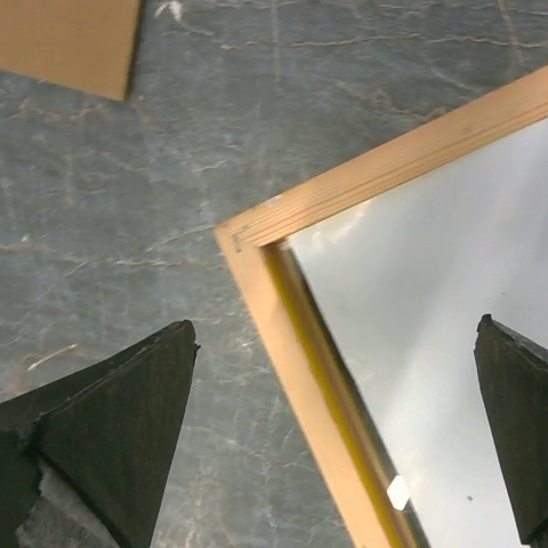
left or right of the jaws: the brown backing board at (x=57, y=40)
Left

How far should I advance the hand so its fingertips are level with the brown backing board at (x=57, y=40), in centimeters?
13.0 centimeters

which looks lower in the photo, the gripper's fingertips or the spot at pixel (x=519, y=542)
The spot at pixel (x=519, y=542)

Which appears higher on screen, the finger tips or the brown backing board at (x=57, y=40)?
The brown backing board at (x=57, y=40)

